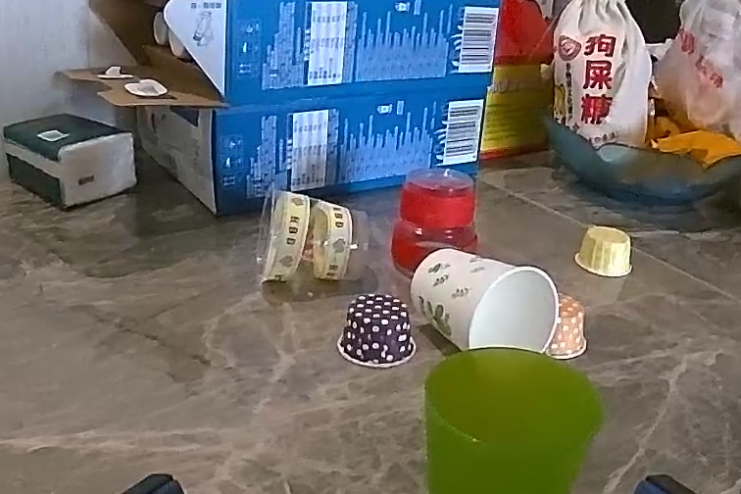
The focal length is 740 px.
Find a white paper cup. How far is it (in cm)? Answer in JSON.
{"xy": [475, 299], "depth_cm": 42.9}
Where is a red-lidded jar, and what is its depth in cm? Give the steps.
Position in the image: (437, 207)
Edges: (397, 221), (474, 220)
Apparent size = sqrt((474 - 397)^2 + (221 - 220)^2) = 77 px
Physical size: about 5.9 cm
Distance = focal length * physical size / apparent size = 740 * 5.9 / 77 = 56.7 cm
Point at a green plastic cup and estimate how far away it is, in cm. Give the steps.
Position in the image: (514, 423)
Edges: (427, 459), (583, 459)
Apparent size = 583 - 427 = 156 px
Physical size: about 6.4 cm
Distance = focal length * physical size / apparent size = 740 * 6.4 / 156 = 30.4 cm
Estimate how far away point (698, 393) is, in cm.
45.3
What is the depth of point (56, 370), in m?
0.426
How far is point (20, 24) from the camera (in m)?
0.668
